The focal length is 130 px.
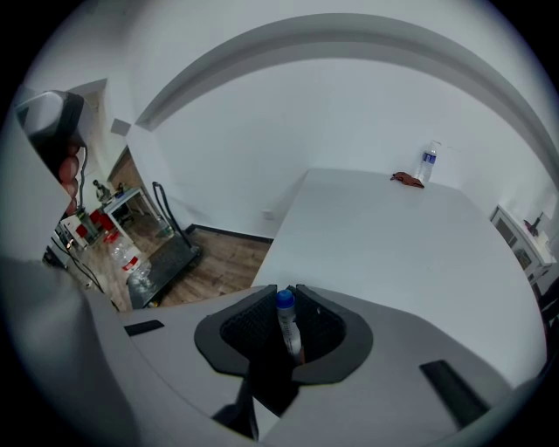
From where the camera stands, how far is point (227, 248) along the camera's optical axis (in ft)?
3.52

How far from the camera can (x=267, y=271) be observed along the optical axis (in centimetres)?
23.9

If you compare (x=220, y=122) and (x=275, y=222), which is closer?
(x=220, y=122)

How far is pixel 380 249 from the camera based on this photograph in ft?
0.76

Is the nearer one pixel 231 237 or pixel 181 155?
pixel 181 155

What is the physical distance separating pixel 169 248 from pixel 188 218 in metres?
0.47

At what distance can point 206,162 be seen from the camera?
79.6cm

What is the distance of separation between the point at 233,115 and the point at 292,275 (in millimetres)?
772

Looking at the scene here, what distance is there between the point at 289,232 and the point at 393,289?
0.24 meters

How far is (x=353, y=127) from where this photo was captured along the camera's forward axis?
44.9 centimetres

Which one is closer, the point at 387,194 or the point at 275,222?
the point at 387,194

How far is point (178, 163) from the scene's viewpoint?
0.86 m

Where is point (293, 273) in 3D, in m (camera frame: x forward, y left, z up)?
(0.229, -0.021, -0.094)

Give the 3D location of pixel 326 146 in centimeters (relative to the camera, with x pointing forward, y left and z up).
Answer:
(54.3, -20.7, 35.2)

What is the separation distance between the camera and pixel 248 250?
1.03 metres

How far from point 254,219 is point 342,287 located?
89.4 cm

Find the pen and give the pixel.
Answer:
[289, 332]

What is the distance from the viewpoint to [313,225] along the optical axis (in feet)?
1.03
